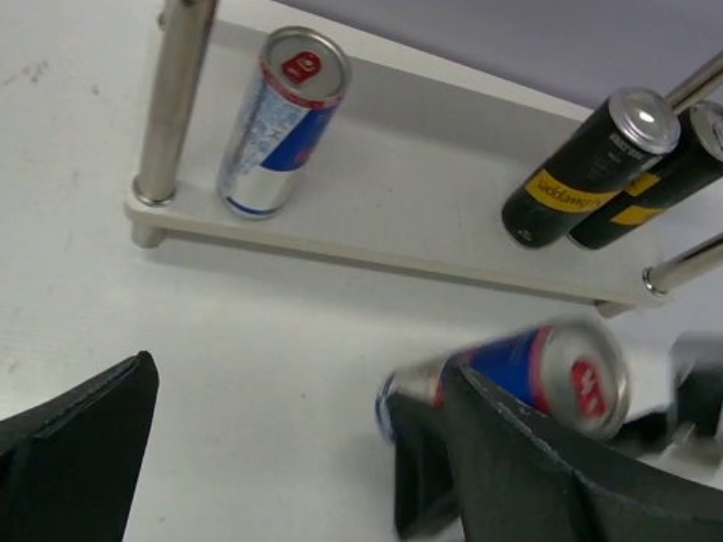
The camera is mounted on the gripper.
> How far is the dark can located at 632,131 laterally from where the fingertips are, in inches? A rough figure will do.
8 right
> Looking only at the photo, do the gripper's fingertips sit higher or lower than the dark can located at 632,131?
lower
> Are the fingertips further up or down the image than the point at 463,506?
up
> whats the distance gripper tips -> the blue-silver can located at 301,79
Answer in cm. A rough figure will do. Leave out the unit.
22
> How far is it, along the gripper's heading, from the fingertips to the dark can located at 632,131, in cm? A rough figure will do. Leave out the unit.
26
